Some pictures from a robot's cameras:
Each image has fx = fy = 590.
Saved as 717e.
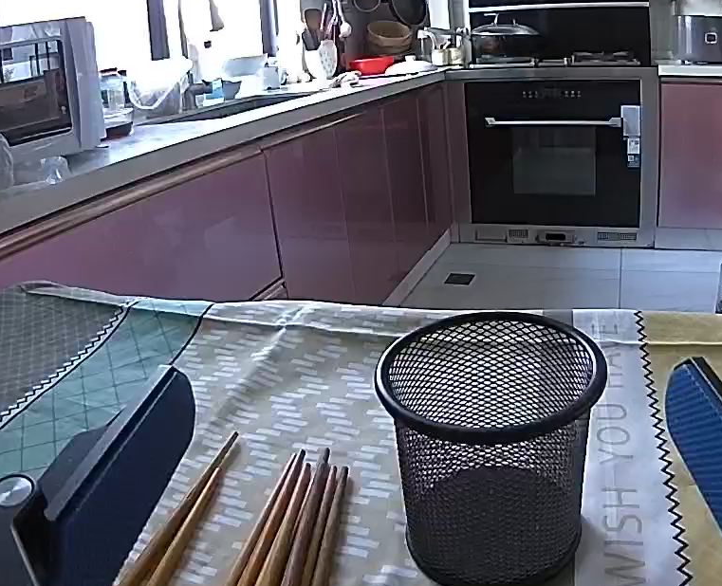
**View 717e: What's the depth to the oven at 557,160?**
Depth: 2.303 metres.

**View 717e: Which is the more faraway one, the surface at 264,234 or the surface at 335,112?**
The surface at 335,112 is more distant.

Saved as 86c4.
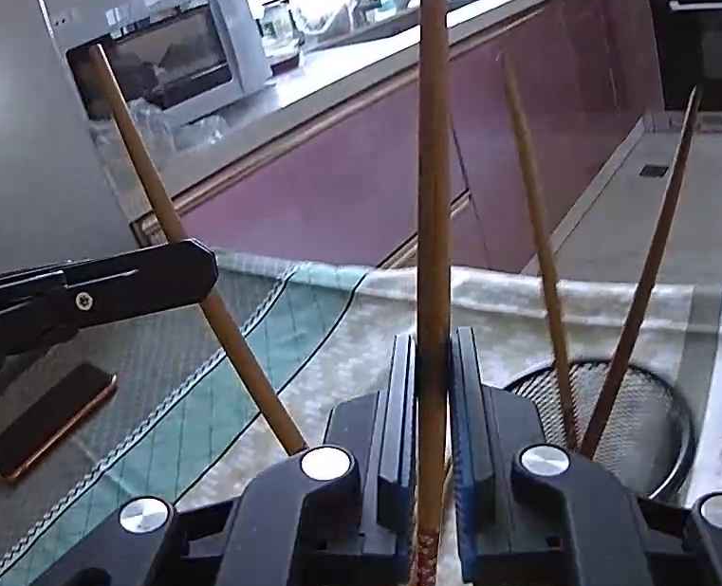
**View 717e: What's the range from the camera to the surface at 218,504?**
Maybe 0.297 metres.

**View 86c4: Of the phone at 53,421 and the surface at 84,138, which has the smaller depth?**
It looks like the phone at 53,421 is nearer.

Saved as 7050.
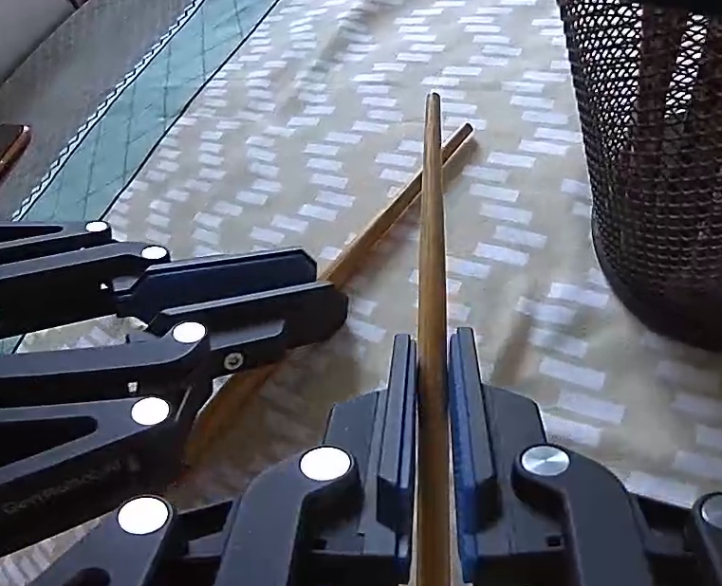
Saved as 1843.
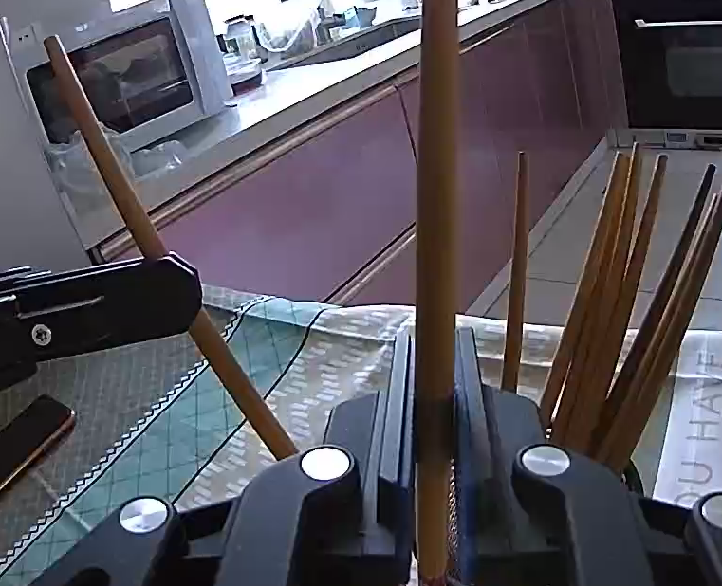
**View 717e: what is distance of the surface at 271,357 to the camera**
That's 0.422 metres.

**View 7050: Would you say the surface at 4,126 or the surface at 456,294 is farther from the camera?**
Looks like the surface at 4,126.

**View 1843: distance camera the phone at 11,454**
Roughly 0.454 metres from the viewpoint.

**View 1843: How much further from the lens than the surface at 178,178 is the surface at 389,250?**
The surface at 389,250 is farther by 0.420 metres.

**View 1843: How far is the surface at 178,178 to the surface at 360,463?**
Approximately 0.799 metres.

